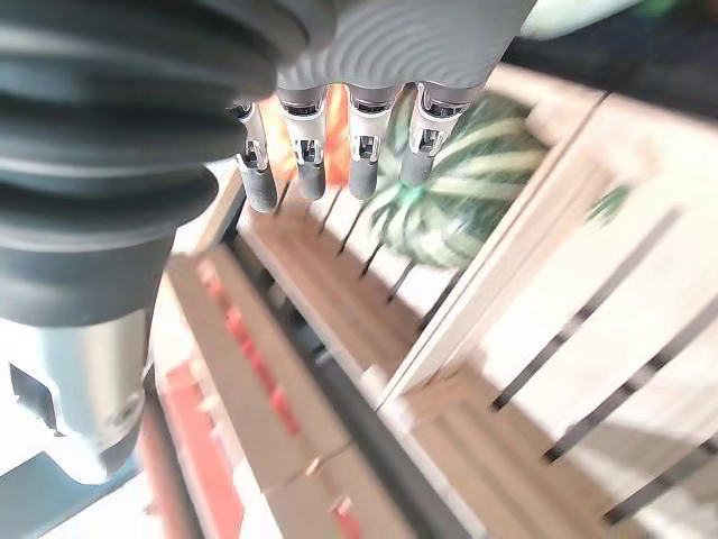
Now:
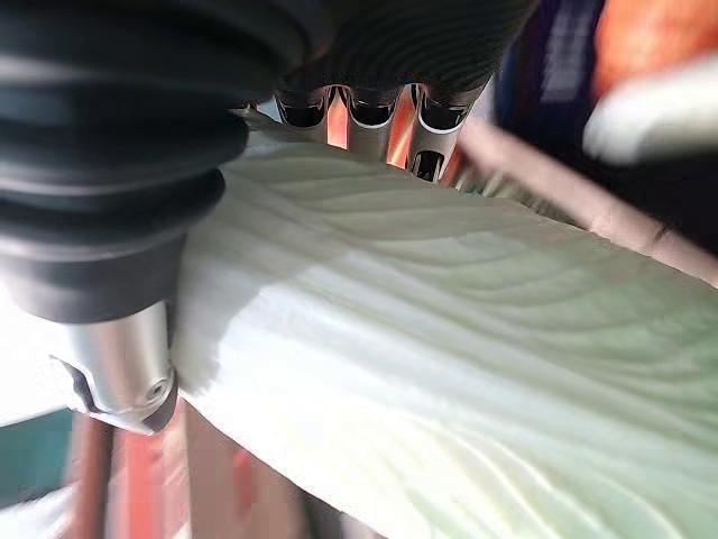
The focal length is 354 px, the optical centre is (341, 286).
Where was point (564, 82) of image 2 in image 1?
out of view
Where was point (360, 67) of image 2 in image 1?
on the gripper
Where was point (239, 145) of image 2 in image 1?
on the gripper
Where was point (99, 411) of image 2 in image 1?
on the gripper
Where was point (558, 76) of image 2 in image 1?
out of view
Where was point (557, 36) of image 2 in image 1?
out of view
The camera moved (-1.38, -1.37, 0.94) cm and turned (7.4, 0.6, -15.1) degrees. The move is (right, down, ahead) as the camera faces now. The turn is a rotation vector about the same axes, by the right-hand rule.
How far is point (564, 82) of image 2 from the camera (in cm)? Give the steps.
Match in image 1: out of view, so can't triangulate
Depth by eye ≈ 51.8 cm
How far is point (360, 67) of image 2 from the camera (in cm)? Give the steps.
Match in image 1: it moves with the camera, so can't triangulate
Depth by eye ≈ 7.5 cm
